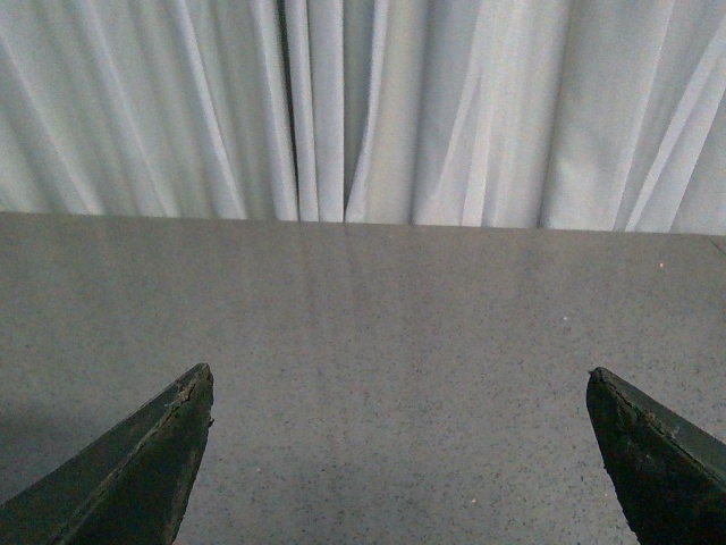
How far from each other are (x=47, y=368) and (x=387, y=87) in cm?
50.1

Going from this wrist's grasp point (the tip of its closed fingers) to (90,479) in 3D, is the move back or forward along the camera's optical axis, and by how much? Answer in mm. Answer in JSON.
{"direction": "back", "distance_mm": 36}

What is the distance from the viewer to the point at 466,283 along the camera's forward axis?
54.9 centimetres

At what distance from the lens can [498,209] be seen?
669 mm

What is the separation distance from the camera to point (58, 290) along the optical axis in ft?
1.85

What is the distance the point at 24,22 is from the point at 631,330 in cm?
86.6

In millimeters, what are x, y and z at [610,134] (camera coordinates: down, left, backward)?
(-177, -305, -553)

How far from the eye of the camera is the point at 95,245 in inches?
26.14

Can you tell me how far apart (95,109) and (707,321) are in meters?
0.86

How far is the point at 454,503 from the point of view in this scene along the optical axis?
1.041 ft

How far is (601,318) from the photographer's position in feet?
1.58

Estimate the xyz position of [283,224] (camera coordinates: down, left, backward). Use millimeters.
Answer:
(-85, 127, -713)

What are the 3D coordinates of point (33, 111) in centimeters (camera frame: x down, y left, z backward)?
(-25.0, 49.7, -67.4)

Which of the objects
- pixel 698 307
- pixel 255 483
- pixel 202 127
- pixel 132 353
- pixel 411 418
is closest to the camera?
pixel 255 483

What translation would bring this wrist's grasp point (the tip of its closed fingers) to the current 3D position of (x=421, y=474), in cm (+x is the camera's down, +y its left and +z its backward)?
(12.4, -3.6, -23.7)

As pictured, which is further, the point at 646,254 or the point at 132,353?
the point at 646,254

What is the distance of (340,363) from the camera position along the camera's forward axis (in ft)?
1.44

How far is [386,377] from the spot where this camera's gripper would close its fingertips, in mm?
331

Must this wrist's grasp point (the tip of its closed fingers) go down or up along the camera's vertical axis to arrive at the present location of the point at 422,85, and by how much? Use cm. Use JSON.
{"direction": "up", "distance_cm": 26.7}

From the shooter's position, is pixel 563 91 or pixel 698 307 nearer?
pixel 698 307

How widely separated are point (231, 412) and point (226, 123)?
45.0 cm

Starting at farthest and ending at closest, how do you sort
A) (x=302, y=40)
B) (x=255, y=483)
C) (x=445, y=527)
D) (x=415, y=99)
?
1. (x=415, y=99)
2. (x=302, y=40)
3. (x=255, y=483)
4. (x=445, y=527)

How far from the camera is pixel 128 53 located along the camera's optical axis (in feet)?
2.05

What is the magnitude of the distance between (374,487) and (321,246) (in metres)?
0.38

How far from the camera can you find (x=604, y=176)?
0.59 metres

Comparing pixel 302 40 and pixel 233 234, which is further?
pixel 233 234

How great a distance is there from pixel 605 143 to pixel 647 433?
578mm
